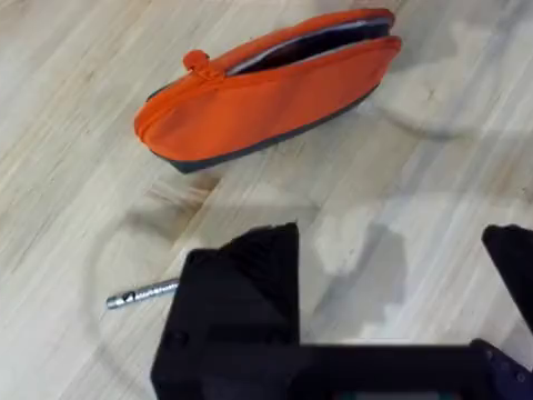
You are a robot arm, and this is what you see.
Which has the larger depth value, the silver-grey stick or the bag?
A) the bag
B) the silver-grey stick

B) the silver-grey stick

